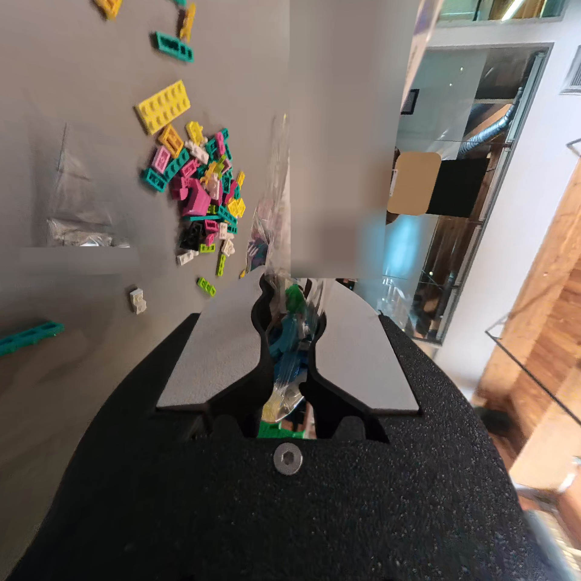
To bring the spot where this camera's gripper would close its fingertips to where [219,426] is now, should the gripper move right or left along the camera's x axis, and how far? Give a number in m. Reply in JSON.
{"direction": "left", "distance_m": 0.017}

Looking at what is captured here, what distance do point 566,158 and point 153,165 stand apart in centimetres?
441.1

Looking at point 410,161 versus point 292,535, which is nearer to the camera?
point 292,535

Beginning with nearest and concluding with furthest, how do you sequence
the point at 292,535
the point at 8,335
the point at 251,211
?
the point at 292,535, the point at 8,335, the point at 251,211

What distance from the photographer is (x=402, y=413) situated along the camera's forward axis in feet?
0.203

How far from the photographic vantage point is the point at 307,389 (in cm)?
7.6

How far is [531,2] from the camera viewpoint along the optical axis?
8.843ft

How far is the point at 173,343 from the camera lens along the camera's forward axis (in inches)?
3.15

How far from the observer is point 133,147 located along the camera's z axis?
15.1cm

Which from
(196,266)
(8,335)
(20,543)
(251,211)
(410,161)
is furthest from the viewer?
(410,161)

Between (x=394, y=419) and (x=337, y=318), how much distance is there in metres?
0.039

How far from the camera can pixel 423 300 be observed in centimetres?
377.2

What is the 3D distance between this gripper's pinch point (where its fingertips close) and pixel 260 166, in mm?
243

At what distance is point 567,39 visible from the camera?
2.526 metres

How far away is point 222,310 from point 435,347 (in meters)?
4.509

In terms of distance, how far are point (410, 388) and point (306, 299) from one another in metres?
0.050

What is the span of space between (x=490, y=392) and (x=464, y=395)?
345 mm

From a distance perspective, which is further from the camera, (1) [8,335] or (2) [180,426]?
(1) [8,335]

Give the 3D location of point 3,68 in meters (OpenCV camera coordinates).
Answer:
(-0.110, -0.085, 0.094)

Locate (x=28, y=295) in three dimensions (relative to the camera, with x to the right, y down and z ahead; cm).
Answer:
(-12.3, 0.2, 11.5)

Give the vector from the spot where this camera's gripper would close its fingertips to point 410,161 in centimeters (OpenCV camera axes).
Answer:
(69.8, -74.2, 127.5)

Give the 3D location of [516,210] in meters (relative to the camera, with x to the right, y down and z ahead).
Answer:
(2.838, -1.008, 3.058)

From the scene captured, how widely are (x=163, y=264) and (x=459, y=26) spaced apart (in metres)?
4.363

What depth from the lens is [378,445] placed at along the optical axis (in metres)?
0.052

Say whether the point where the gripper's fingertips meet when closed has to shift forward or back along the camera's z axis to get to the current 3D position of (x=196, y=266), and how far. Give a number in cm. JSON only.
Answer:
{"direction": "forward", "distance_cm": 9.1}

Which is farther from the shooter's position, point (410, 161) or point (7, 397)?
point (410, 161)

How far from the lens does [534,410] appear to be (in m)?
3.126
